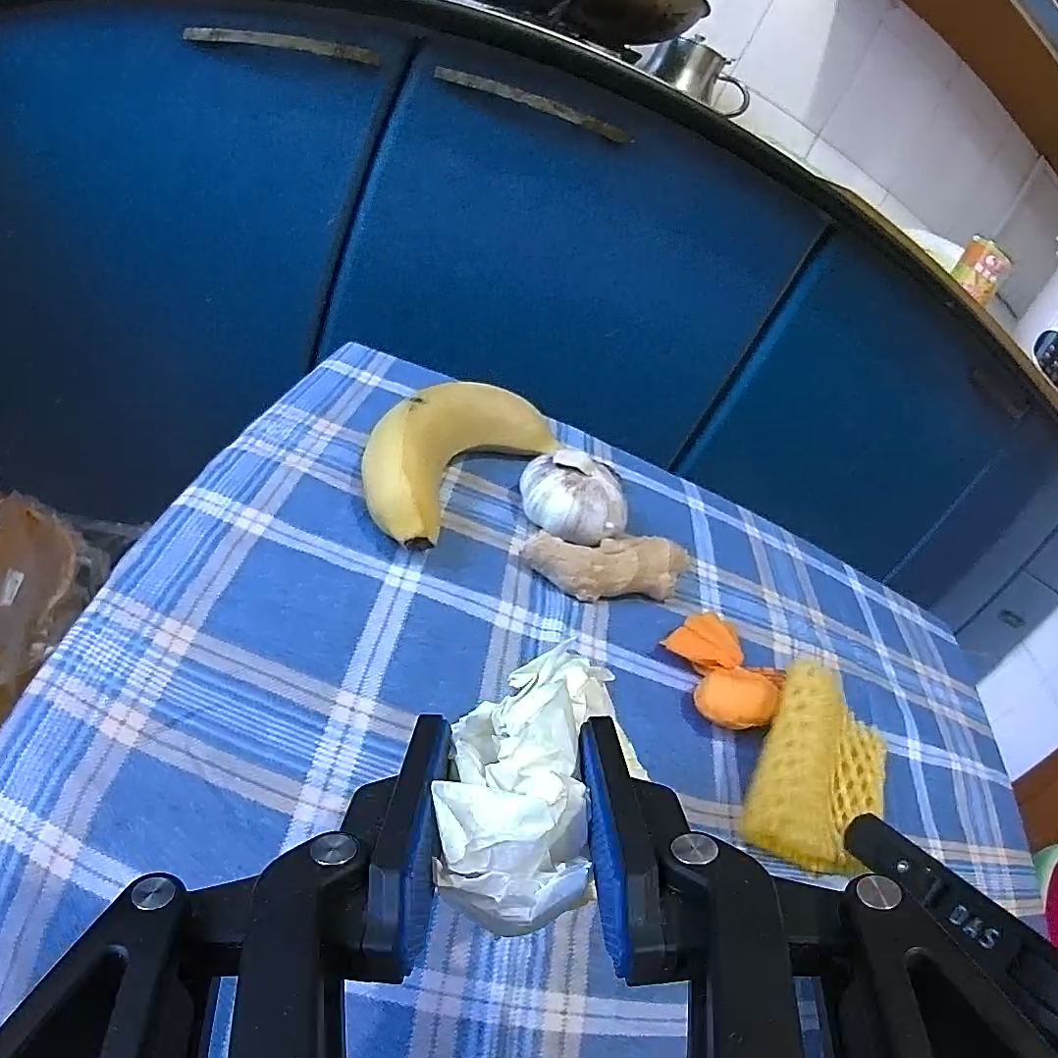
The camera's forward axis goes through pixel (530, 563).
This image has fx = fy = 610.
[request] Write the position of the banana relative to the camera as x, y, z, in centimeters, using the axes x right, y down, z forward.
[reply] (-3.3, -7.9, 29.4)
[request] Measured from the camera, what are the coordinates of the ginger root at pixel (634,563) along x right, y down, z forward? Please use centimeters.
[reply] (5.4, -0.6, 28.3)
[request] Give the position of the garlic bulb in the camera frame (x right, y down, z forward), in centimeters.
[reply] (2.6, -3.8, 28.8)
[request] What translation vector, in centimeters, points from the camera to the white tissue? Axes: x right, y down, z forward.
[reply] (-0.1, 3.9, 9.6)
